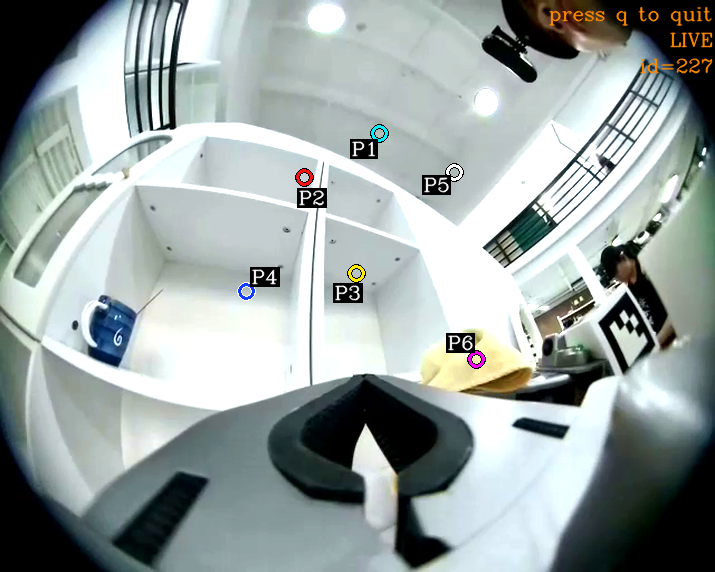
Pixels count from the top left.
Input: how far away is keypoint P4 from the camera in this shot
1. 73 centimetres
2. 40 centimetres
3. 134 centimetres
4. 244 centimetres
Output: 2.
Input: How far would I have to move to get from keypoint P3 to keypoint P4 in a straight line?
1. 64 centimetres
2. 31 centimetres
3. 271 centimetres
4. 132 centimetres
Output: 2.
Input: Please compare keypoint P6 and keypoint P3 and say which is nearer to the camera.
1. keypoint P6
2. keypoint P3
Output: 1.
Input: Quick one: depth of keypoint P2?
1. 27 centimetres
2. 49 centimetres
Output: 2.
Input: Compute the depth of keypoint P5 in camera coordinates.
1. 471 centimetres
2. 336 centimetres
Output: 2.
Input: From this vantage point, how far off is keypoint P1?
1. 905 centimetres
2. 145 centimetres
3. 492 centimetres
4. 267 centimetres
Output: 4.
